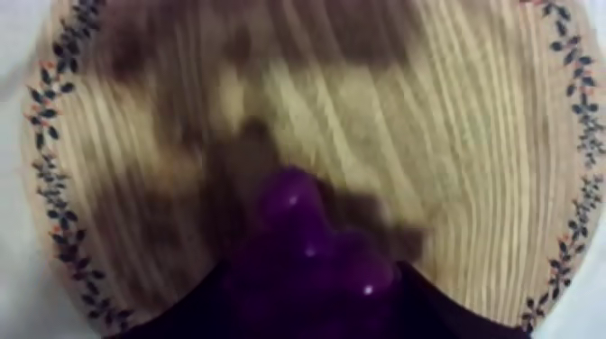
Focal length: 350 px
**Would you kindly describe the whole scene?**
A round, wood-grained surface with a border of dark leaves and small red details fills most of the view, with a pale surface around it. A shiny purple, lumpy shape rises from the bottom edge, with dark areas on either side. Dark shadowy patches fall across the wood grain, and the picture is rather blurry.

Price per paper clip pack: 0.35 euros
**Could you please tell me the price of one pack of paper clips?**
One pack of paper clips costs 0.35 euros.

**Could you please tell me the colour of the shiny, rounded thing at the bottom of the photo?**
Purple

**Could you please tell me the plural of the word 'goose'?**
Geese

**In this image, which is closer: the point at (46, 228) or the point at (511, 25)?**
point at (511, 25)

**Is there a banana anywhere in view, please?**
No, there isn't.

